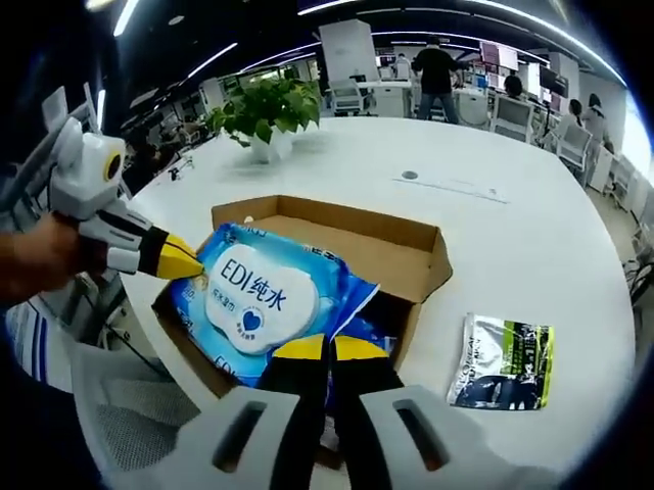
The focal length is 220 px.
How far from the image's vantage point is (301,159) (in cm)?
65.5

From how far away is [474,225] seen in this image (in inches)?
12.87

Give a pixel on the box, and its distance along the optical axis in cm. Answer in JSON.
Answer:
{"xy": [409, 255], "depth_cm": 27.7}

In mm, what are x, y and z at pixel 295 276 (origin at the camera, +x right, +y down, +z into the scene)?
(-22, 24, 148)

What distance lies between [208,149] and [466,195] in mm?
1468

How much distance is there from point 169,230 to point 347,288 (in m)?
0.637

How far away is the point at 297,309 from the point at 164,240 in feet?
0.477

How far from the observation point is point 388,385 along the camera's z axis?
0.064 m

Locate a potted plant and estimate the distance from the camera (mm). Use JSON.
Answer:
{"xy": [268, 107], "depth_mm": 527}

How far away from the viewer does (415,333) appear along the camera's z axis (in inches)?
8.92

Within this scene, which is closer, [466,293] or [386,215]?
[466,293]

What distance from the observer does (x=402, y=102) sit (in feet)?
7.836

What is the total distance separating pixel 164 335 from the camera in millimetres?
272

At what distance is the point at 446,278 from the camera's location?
0.506 ft

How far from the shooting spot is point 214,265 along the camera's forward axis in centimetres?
17.8

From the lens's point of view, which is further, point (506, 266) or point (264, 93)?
point (264, 93)

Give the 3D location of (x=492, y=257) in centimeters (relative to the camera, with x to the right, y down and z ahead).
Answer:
(26.4, 2.7, 27.1)

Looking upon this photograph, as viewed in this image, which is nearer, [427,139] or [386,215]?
[386,215]

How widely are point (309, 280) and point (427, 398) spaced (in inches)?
4.20
